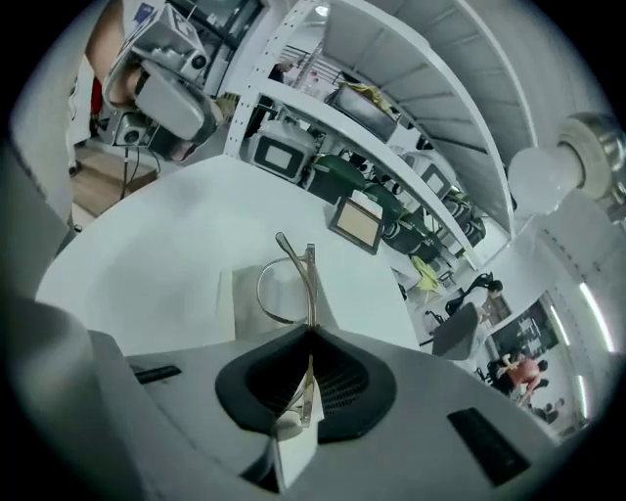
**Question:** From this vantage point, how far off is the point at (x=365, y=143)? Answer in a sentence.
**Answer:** The estimated depth of the point at (x=365, y=143) from the camera is 0.408 m.

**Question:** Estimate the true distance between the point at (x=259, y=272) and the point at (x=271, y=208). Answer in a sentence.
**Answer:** Between the point at (x=259, y=272) and the point at (x=271, y=208), the distance is 0.168 m.

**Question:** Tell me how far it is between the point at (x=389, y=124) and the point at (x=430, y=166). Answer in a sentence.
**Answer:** The distance from the point at (x=389, y=124) to the point at (x=430, y=166) is 0.392 m.

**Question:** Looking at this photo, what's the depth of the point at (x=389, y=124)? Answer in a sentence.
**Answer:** The camera sees the point at (x=389, y=124) at a depth of 0.417 m.

